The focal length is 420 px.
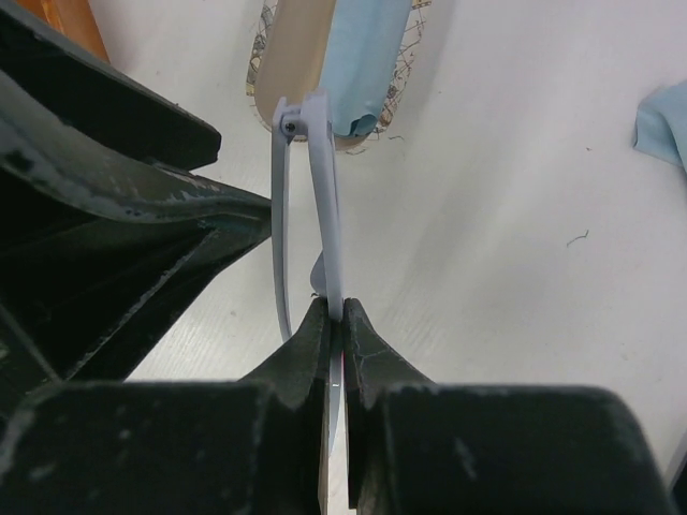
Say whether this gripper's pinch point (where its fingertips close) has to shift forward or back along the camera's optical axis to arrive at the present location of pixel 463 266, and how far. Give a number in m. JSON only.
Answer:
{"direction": "forward", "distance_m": 0.125}

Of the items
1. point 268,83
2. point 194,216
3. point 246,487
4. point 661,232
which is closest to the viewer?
point 246,487

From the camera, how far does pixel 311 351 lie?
9.5 cm

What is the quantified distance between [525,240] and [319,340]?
21.4cm

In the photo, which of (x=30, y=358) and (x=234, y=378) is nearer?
(x=30, y=358)

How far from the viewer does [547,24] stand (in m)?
0.272

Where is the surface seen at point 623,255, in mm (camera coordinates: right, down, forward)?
(182, -2, 270)

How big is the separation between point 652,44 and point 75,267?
0.345 meters

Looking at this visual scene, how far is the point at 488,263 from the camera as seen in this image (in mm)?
274

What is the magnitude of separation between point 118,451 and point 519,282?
0.276 meters

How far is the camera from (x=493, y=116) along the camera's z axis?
0.273 metres

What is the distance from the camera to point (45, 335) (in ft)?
0.276

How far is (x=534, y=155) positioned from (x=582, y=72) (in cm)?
6.2

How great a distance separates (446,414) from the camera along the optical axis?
1.30 inches

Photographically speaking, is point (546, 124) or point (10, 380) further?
point (546, 124)

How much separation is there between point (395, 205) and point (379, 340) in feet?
0.602

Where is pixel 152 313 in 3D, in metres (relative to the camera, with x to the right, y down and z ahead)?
(-0.052, 0.015, 0.113)

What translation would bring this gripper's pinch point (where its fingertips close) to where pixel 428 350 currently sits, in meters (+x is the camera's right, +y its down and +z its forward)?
(0.058, 0.043, 0.126)

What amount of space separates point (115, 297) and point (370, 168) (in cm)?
20.8

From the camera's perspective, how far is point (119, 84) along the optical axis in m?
0.107

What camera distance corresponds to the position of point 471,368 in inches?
10.82

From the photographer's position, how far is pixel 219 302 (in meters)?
0.281

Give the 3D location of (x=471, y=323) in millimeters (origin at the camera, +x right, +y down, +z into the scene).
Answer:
(84, 42, 275)

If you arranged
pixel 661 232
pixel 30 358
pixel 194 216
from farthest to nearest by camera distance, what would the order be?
pixel 661 232
pixel 194 216
pixel 30 358

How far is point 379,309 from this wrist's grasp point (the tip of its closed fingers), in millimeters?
131

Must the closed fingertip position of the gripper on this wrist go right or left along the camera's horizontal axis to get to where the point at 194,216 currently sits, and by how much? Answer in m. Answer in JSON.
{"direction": "left", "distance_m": 0.030}

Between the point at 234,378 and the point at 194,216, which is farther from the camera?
the point at 234,378
